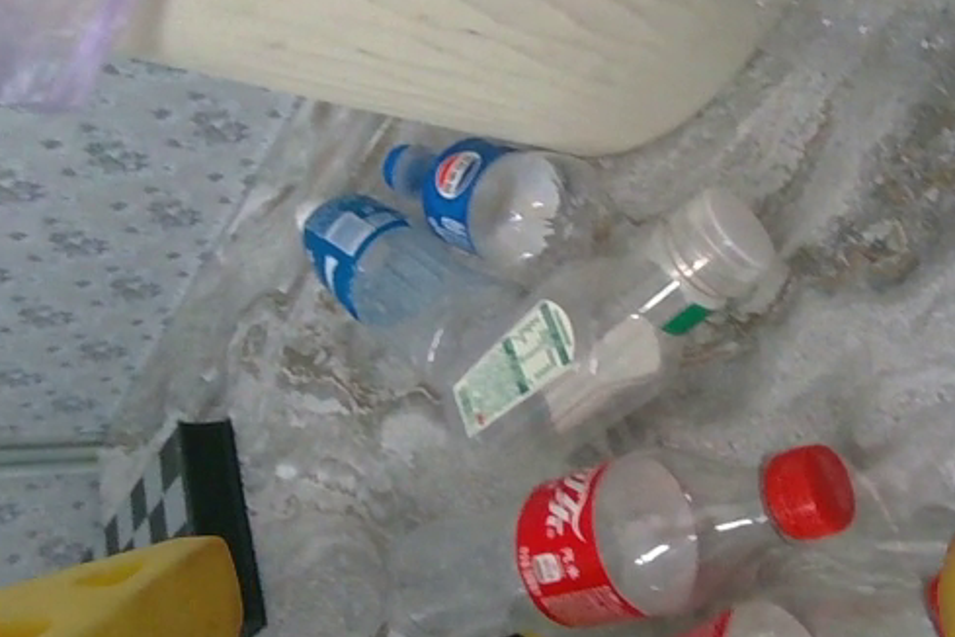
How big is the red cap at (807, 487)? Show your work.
Actual size ≈ 2.9 cm
Edge pixels: (799, 447), (817, 537)
Apparent size = √((817 - 799)² + (537 - 447)²) = 92 px
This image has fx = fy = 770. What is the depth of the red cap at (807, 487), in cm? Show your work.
Depth = focal length · actual size / apparent size = 770 · 2.9 / 92 = 24.3 cm
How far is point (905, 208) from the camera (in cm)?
27.4
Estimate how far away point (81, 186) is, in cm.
65.6
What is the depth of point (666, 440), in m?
0.337
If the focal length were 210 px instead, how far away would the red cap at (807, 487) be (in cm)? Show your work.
Depth = focal length · actual size / apparent size = 210 · 2.9 / 92 = 6.6 cm
